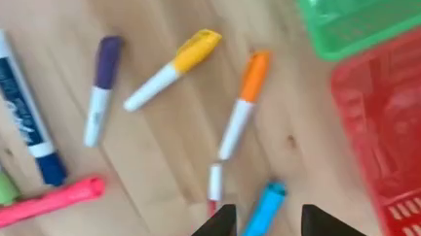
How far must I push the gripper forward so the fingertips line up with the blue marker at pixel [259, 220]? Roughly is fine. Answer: approximately 13 cm
